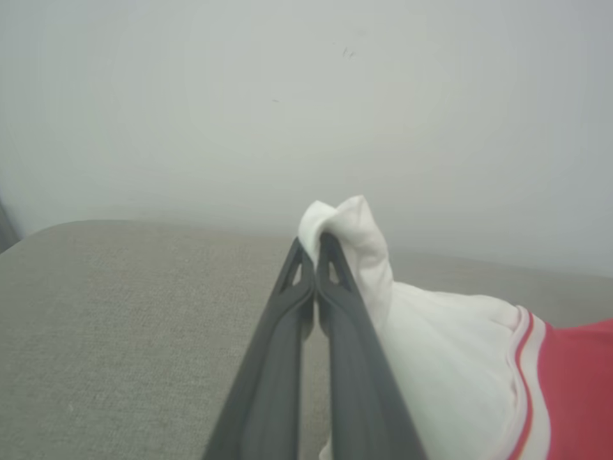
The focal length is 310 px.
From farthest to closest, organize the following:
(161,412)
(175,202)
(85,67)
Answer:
(175,202) > (85,67) > (161,412)

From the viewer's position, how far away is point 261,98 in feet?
1.740

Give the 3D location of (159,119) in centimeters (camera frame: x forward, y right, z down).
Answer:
(56.4, -25.8, -19.5)

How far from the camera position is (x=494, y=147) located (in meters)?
0.545

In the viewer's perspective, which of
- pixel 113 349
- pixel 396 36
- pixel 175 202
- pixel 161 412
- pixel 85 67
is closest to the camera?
pixel 161 412

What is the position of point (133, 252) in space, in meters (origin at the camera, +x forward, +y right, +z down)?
(0.412, -0.219, 0.027)

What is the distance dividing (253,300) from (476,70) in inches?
19.37

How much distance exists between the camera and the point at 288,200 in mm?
633

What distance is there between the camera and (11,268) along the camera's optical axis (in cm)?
37.3

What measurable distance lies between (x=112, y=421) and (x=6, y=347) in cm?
13.3

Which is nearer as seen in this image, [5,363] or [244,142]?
[5,363]

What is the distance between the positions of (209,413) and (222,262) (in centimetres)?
19.2

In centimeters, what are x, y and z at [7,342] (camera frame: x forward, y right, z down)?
(28.7, -26.5, 10.0)

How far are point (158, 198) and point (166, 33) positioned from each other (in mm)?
304

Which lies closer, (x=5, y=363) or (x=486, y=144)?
(x=5, y=363)

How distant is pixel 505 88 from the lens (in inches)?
19.29

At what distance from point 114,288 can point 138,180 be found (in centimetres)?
34.9

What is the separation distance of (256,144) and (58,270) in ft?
1.132

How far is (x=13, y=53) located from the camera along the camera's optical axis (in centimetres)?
52.0

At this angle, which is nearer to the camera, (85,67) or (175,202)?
(85,67)

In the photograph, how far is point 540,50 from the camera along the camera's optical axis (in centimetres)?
45.5

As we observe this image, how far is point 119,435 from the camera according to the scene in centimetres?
23.2

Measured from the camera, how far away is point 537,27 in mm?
440
